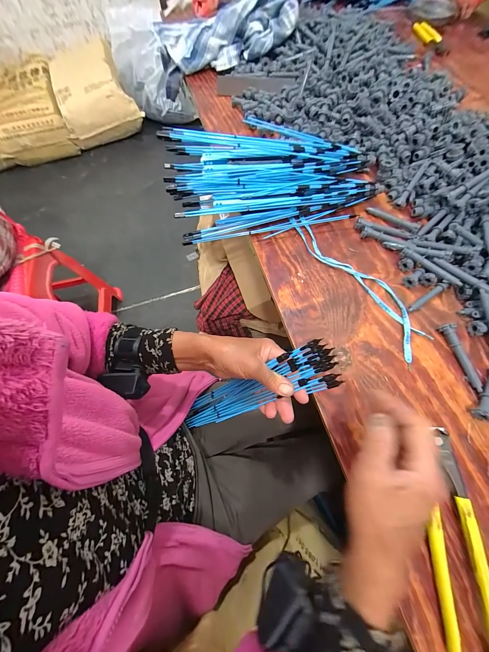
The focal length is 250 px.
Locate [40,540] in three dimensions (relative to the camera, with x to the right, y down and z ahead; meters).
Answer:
(-0.134, 0.141, 0.163)

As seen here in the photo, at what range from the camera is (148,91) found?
2.054 metres

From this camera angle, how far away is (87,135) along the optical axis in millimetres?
1974

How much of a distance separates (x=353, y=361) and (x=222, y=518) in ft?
1.187

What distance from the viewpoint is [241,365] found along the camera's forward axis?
30.7 centimetres

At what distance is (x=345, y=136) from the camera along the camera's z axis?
0.524 meters

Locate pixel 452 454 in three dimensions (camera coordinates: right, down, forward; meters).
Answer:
(0.245, 0.151, 0.290)

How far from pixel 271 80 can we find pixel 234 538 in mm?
1024

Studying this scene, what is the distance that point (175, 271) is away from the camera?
59.72 inches

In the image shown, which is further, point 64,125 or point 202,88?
point 64,125

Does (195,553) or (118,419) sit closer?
(118,419)

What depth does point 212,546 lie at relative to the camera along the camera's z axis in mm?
396

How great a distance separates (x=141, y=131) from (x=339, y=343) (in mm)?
2737

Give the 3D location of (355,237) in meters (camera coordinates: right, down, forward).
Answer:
(0.201, -0.160, 0.446)

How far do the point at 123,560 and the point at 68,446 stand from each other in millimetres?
118

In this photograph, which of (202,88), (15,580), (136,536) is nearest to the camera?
(15,580)

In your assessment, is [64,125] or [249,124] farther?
[64,125]

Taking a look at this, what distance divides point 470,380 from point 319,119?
0.588 metres

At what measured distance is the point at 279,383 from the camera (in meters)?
0.313

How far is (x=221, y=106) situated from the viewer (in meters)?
0.654

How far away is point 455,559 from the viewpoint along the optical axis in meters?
0.269

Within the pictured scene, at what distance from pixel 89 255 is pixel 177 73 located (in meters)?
1.119

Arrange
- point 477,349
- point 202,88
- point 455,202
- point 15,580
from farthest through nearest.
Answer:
point 202,88 > point 455,202 > point 477,349 > point 15,580
